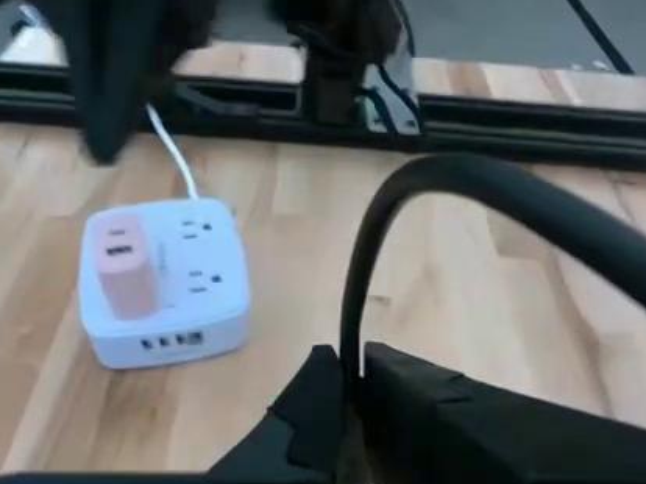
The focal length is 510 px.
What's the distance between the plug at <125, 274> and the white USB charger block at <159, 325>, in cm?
4.2 cm.
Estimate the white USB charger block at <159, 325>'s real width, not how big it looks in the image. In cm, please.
10.0 cm.
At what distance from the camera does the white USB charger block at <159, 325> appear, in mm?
288 mm.
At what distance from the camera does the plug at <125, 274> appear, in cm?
26.0 cm.
